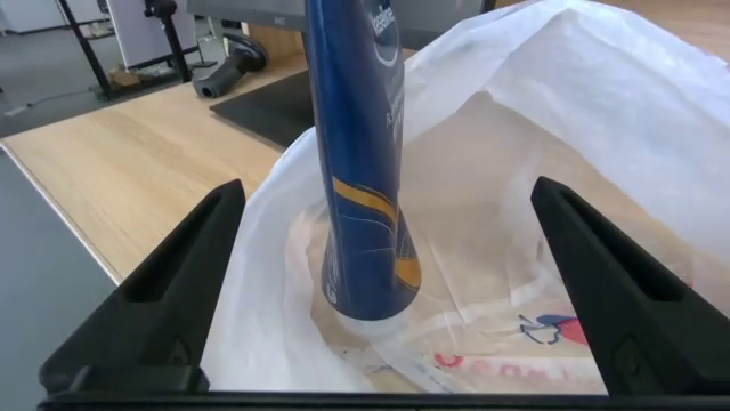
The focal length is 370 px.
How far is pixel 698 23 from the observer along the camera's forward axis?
34.9 cm

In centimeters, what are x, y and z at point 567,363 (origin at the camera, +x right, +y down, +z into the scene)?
(10.0, 7.6, 18.2)

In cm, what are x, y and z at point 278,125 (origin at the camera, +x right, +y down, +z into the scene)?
(-10.3, -10.2, 45.1)

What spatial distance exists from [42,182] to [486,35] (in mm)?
475

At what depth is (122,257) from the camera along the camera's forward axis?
29.6 cm

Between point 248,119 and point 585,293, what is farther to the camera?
point 248,119

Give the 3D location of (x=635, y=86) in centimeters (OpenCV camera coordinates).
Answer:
(12.5, -5.7, 16.8)

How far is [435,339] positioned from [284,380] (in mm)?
81

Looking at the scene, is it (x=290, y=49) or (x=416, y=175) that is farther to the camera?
(x=290, y=49)

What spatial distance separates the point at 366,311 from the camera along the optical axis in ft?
0.465

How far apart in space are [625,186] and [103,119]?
24.90 inches

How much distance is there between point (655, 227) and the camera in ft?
0.731

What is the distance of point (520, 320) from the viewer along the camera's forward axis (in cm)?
20.3

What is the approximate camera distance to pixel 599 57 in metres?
0.172

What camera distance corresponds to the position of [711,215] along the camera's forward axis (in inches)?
6.74

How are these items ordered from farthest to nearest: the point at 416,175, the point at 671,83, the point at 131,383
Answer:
the point at 416,175 → the point at 671,83 → the point at 131,383

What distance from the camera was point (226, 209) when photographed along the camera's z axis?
0.105 m

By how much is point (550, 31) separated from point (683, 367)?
16.4 cm

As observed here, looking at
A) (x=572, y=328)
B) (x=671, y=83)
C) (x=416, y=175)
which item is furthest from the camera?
(x=416, y=175)

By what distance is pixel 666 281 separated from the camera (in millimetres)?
79

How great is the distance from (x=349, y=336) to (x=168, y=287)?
5.15 inches

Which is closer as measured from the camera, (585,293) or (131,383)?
(131,383)

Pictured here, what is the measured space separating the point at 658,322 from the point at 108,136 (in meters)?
0.585
